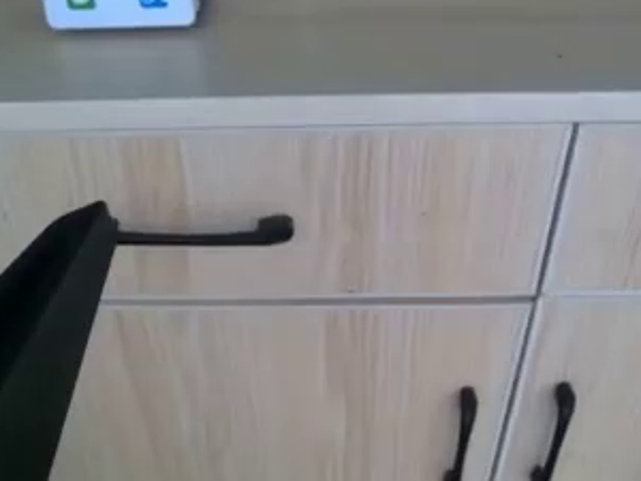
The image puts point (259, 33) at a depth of 0.44 meters.
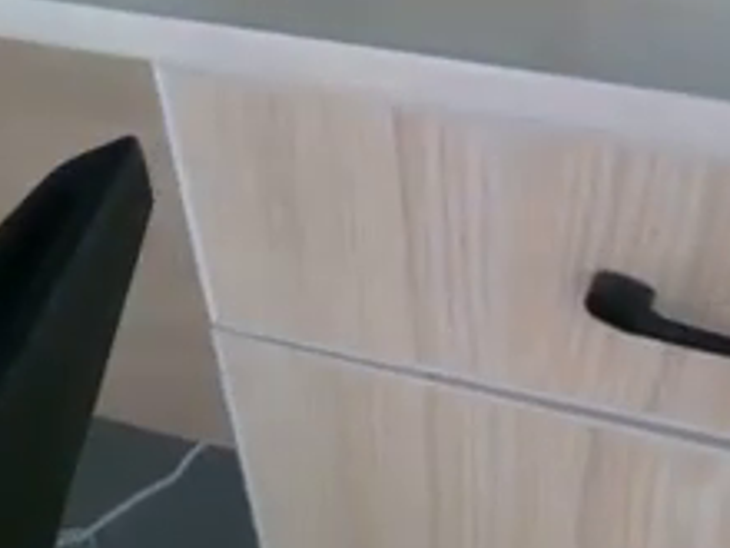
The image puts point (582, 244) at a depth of 0.36 meters.
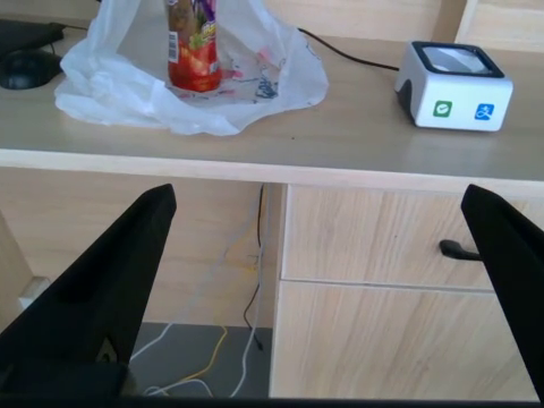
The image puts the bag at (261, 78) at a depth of 0.48 meters.
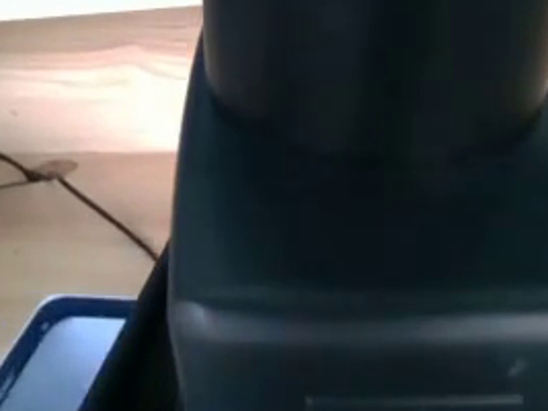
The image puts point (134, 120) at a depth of 0.61 meters.
